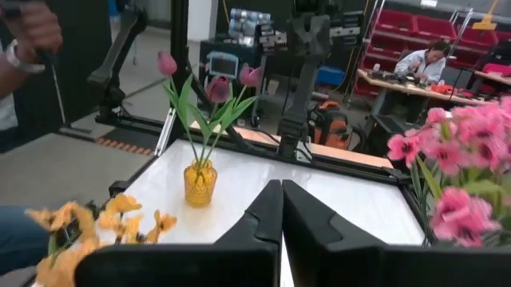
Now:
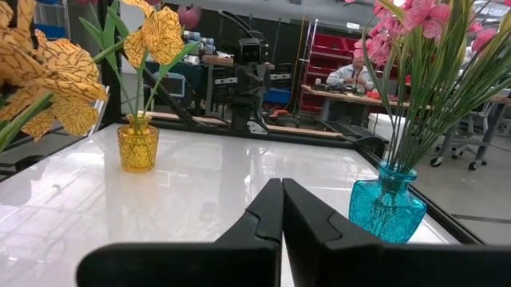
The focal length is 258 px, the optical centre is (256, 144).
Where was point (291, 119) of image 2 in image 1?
[341, 110]
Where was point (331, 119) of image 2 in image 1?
[385, 111]
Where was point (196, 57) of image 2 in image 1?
[251, 39]
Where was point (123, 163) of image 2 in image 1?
[186, 197]
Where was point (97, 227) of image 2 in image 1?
hidden
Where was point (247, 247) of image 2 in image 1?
on the gripper
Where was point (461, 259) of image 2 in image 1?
on the gripper
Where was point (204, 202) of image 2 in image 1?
hidden
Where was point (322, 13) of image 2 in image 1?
out of view
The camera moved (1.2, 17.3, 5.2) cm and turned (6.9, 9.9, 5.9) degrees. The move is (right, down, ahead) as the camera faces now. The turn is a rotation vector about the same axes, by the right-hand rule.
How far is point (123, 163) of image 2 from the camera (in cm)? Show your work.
Match in image 1: (186, 197)
Lens distortion: small
With the camera's turn undone = (186, 197) rotated by (-6.9, -9.9, -5.9) degrees = (140, 245)
Disparity in y = 245 - 163 = 82 px
Pixels from centre = 245 - 144 = 101 px
Depth = (focal length · move down - pixels from centre · move ahead) / disparity = (258 · 17.3 - 101 · 5.2) / 82 = (4463.4 - 525.2) / 82 = 3938.2 / 82 = 48.0 cm
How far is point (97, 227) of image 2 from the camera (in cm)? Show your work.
Match in image 1: hidden, so can't triangulate
Estimated depth ≈ 33.0 cm
